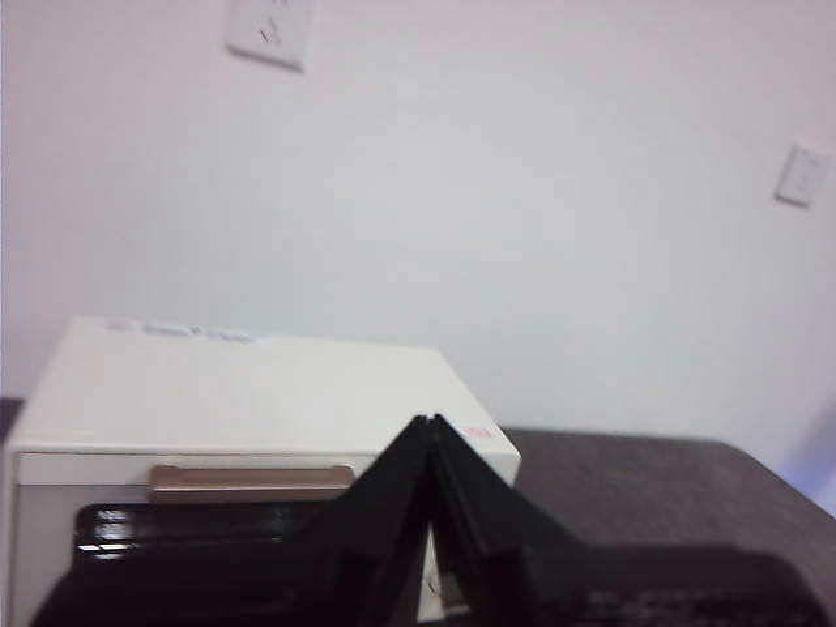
Query: If I widen the canvas only on the side opposite where the door handle @ (250, 480) lies relative to the gripper, do I extend the left or right edge?
Options: left | right
Result: right
Query: If the robot was trying to centre the oven @ (260, 405), did its aim overshoot to the right?
Options: yes | no
Result: yes
Query: If I flick the door handle @ (250, 480) sideways toward whichever left-or-right border of the image is closest, does it go left or right?
Options: left | right
Result: left
Query: In which direction, left or right, would the oven @ (260, 405) travel across the frame if it were brought toward the middle?
Options: right | left
Result: right
